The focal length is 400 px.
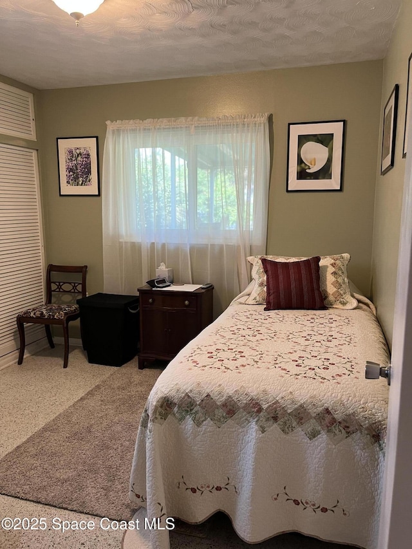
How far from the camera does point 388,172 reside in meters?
2.55

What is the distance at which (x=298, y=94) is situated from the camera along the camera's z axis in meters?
3.36

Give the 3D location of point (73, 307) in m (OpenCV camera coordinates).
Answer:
(-1.25, 0.31, 3.79)

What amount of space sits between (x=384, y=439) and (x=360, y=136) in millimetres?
2576

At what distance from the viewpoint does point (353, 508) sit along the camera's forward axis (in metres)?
1.47

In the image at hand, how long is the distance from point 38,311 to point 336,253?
268 centimetres

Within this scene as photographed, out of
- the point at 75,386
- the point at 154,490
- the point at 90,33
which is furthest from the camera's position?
the point at 75,386

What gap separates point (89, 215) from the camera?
13.3 ft

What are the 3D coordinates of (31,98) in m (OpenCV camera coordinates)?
(-1.70, -1.71, 3.94)

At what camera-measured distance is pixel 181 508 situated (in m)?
1.68

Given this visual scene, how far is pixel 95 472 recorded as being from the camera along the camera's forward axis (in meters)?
2.13

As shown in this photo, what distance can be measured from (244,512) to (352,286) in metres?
2.03

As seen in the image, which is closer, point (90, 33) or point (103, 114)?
point (90, 33)

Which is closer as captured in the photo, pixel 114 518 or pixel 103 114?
pixel 114 518

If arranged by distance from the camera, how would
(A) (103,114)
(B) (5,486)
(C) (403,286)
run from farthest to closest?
(A) (103,114), (B) (5,486), (C) (403,286)

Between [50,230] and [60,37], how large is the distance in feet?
6.49

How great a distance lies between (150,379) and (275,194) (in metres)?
1.90

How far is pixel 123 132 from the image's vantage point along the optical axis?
3.77m

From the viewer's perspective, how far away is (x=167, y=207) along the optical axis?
12.3ft

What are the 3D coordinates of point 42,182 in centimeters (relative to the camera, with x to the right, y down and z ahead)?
(-168, -95, 415)

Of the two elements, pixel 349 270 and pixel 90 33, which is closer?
pixel 90 33

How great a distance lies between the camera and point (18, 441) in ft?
8.02

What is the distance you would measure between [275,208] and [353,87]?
112cm
